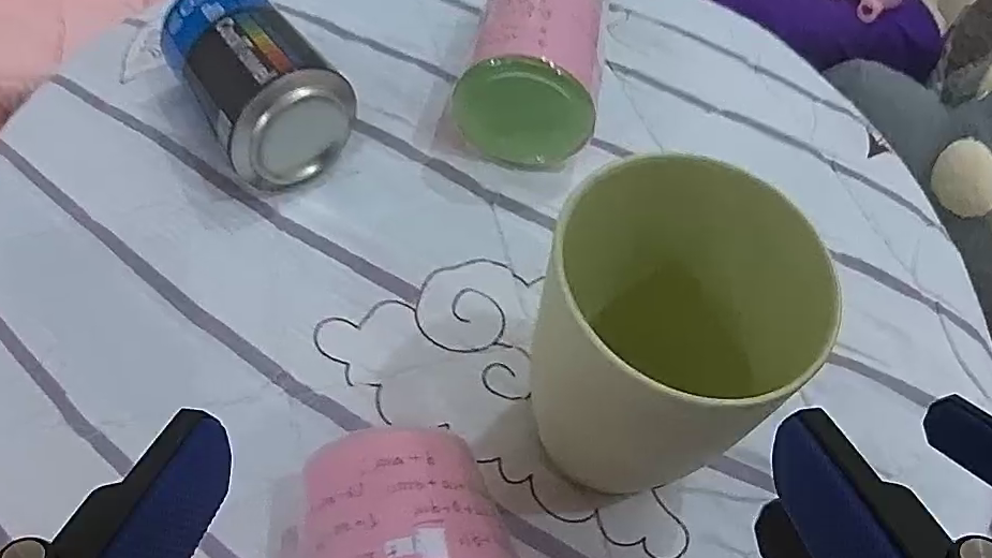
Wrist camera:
Query: Suppose a fan blew on the cup from the side that faces away from the centre of the picture. Which way would it get pushed, right or left?
Result: Left.
Query: If a box is put right beside the green lid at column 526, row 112 on its right-hand side in the picture, is it horizontally closer to the cup than the green lid is?
Result: Yes.
